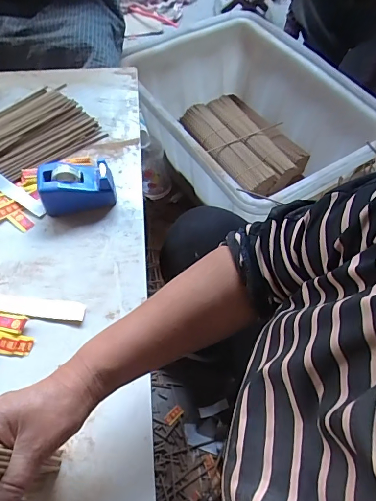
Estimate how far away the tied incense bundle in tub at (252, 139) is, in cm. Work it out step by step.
Endpoints: (195, 104), (290, 185)
Physical size ≈ 33.7 cm
Size in pixels = √((290 - 195)² + (185 - 104)²) = 125 px
Focal length ≈ 390 px
Distance = focal length · physical size / size in pixels = 390 · 33.7 / 125 = 105.1 cm
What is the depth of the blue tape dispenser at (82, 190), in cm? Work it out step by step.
Endpoints: (37, 188), (115, 188)
Physical size ≈ 10.9 cm
Size in pixels = 115 - 37 = 78 px
Distance = focal length · physical size / size in pixels = 390 · 10.9 / 78 = 54.5 cm
